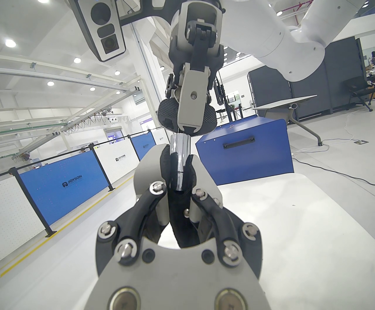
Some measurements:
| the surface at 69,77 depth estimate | 4.2m. |
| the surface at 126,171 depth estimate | 4.2m. |
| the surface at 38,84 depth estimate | 4.1m. |
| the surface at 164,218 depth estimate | 0.1m. |
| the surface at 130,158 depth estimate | 4.4m. |
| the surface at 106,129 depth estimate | 6.4m. |
